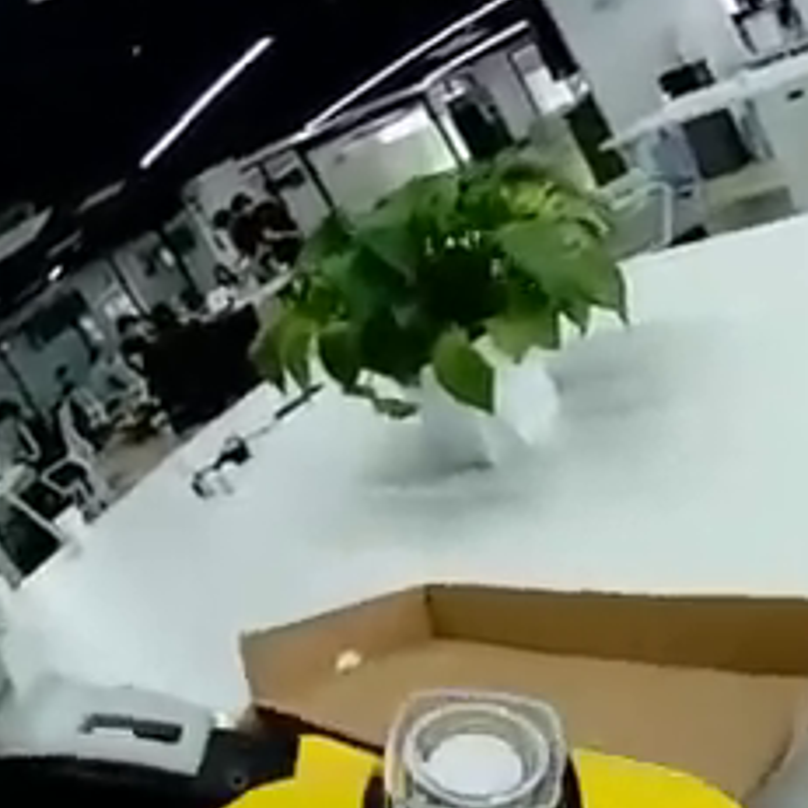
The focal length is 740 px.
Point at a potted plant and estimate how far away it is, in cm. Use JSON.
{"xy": [424, 299], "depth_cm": 63.9}
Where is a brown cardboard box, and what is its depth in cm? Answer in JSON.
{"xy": [704, 683], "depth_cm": 35.3}
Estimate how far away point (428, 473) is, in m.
0.81
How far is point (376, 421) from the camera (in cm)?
108.7
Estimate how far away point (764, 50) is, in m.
4.55
